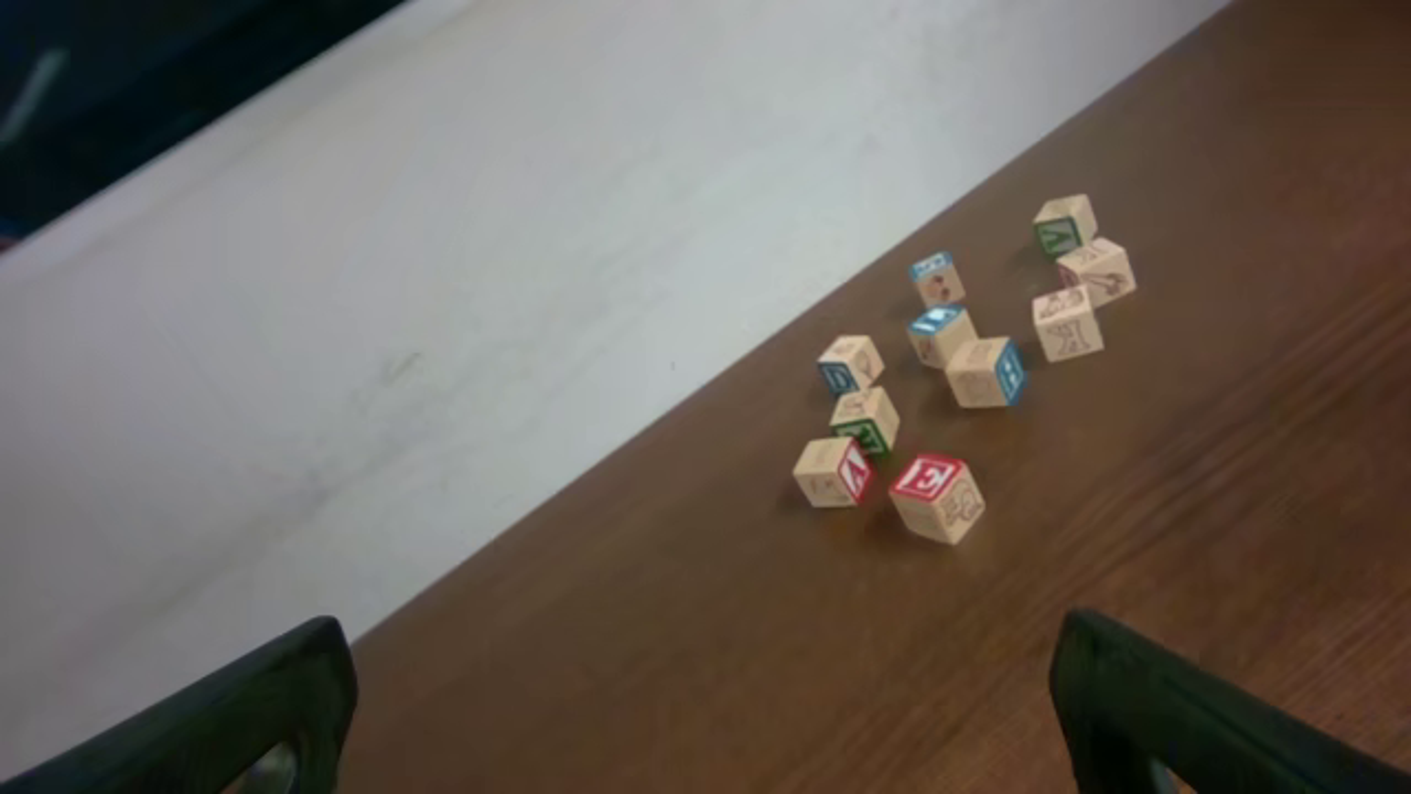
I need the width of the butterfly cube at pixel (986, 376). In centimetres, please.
Close to 4.5 centimetres.
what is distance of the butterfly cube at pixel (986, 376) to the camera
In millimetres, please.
That's 410 millimetres.
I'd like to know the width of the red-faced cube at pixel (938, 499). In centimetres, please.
Maybe 4.2 centimetres.
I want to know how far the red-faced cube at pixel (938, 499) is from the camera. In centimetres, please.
Roughly 34.5 centimetres from the viewpoint.
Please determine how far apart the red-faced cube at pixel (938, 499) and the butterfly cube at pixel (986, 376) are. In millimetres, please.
About 102 millimetres, straight-line.
